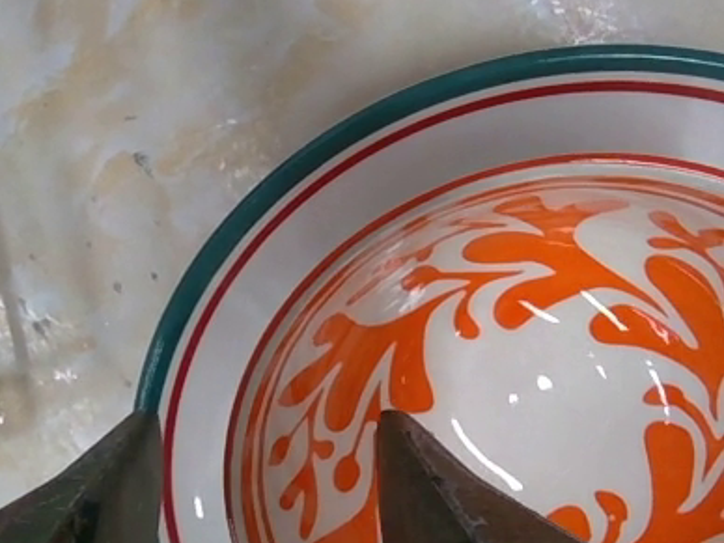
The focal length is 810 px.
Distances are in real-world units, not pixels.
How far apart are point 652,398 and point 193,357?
0.325 feet

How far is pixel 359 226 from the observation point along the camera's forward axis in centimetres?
16.9

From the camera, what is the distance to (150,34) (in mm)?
181

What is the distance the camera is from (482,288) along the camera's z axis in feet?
0.55

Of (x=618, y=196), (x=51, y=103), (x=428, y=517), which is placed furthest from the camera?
(x=51, y=103)

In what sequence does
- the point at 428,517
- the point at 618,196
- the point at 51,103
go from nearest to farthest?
the point at 428,517, the point at 618,196, the point at 51,103

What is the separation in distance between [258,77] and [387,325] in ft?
0.21

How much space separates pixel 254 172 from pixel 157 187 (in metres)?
0.02

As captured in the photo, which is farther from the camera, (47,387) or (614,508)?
(47,387)

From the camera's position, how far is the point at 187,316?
174 mm

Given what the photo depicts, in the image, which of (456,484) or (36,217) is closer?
(456,484)

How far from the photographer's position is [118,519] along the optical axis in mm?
99

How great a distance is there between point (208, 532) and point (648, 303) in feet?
0.38

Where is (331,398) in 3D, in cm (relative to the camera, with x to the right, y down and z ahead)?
(-0.7, 2.6, 16.4)

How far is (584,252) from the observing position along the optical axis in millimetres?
165

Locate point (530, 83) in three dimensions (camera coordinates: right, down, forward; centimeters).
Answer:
(3.2, -3.5, 15.8)

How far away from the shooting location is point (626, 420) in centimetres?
17.6

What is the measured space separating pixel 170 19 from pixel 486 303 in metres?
0.09

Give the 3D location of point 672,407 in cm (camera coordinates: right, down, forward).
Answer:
(6.4, 2.9, 17.2)

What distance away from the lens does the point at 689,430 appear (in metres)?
0.17

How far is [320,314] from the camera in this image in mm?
163

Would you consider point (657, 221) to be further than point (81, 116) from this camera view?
No

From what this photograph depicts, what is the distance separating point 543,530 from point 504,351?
84 millimetres
